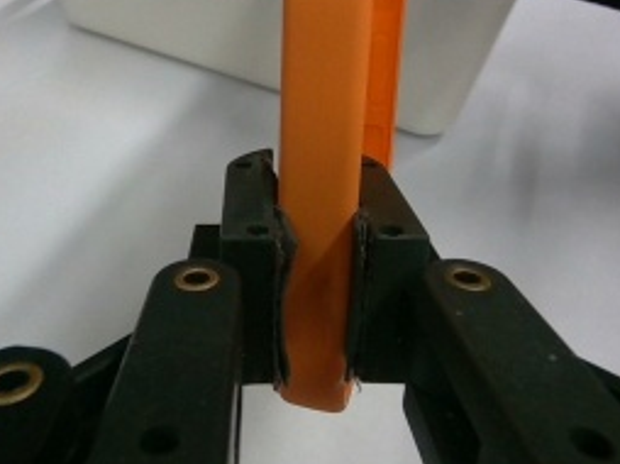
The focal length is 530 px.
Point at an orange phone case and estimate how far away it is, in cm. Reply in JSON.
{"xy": [335, 118], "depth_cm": 8.2}
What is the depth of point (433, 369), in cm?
7.3
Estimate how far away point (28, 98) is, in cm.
31.3
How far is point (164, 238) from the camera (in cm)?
25.0
